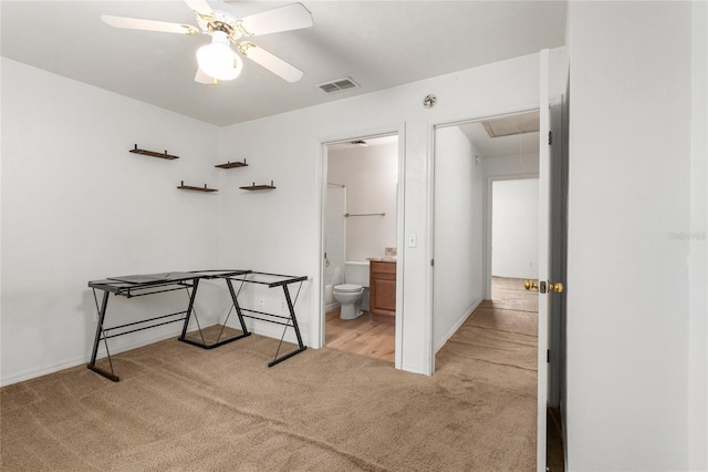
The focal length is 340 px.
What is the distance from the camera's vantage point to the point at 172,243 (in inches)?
142

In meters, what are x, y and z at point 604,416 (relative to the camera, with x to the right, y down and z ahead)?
(1.02, 0.73, 1.38)

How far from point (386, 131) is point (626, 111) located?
183 cm

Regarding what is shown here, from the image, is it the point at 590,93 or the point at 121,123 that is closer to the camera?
the point at 590,93

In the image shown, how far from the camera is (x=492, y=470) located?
5.45 feet

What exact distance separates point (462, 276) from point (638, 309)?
319cm

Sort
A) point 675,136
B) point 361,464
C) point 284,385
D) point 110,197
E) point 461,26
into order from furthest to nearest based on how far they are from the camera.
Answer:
point 110,197, point 284,385, point 461,26, point 361,464, point 675,136

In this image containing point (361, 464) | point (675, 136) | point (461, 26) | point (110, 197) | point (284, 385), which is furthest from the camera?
point (110, 197)

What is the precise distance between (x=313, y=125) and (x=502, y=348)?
2.93 meters

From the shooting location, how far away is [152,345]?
11.1 ft

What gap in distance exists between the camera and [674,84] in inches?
49.5

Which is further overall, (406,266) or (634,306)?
(406,266)

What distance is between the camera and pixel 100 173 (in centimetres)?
303

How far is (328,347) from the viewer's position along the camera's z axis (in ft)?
11.1

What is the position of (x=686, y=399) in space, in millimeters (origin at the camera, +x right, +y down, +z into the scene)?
(1213, 595, 1233)

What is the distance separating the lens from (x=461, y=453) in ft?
5.84

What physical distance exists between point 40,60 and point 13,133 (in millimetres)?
580

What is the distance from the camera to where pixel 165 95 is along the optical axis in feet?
10.3

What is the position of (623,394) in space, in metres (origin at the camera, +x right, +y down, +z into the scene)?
(1.07, 0.63, 1.34)

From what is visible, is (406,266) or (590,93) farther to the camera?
(406,266)

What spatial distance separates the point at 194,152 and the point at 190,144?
0.29ft

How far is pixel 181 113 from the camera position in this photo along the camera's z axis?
3635 millimetres

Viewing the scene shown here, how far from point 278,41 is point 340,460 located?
2.50m
